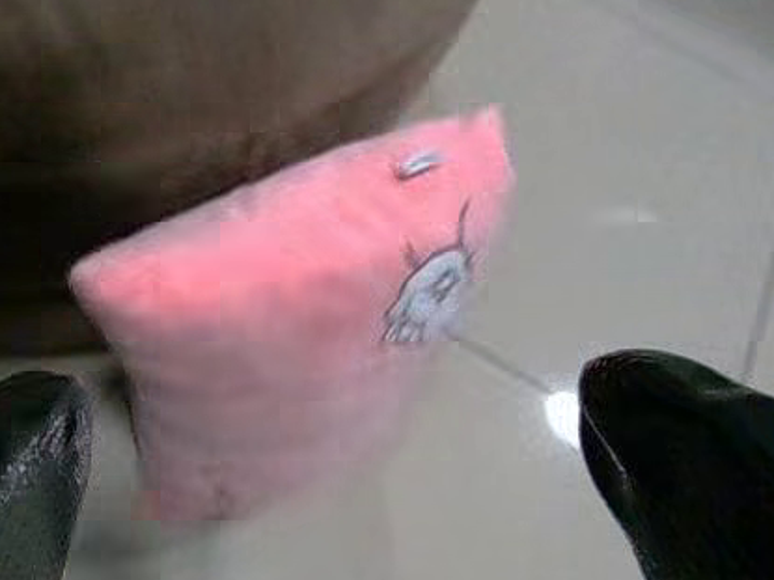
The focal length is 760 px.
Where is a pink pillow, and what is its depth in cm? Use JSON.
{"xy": [273, 316], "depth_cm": 42.9}
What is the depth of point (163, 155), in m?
0.464
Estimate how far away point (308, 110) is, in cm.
50.2
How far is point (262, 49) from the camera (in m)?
0.474
